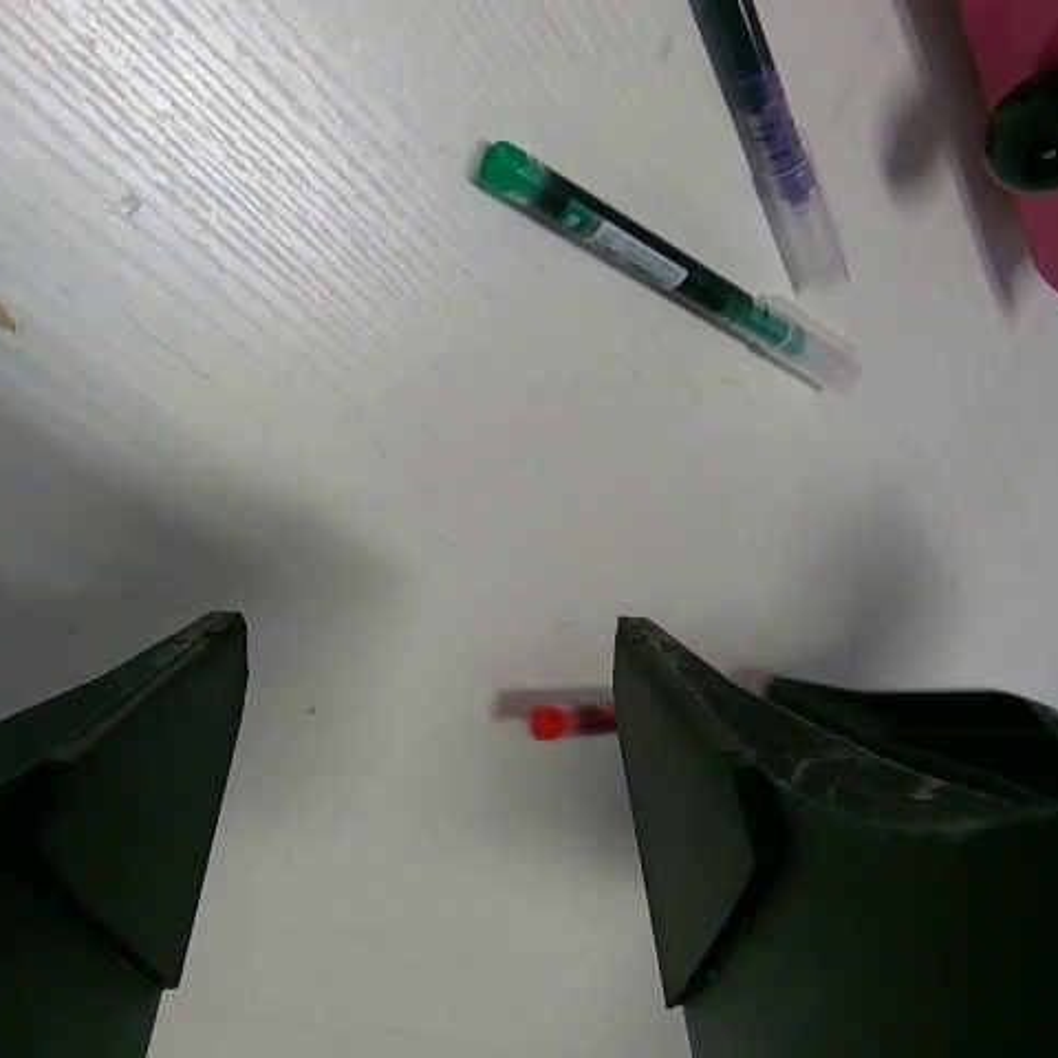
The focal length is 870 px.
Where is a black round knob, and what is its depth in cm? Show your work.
Position in the image: (1054, 131)
Opposite edges: (1055, 69), (1055, 188)
Size in the image = 188 - 69 = 119 px
Actual size ≈ 2.8 cm
Distance from the camera = focal length · actual size / size in the image = 870 · 2.8 / 119 = 20.5 cm
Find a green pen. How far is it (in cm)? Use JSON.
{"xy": [510, 175], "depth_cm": 18.0}
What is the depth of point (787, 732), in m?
0.09
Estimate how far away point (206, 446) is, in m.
0.17
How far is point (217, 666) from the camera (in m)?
0.13
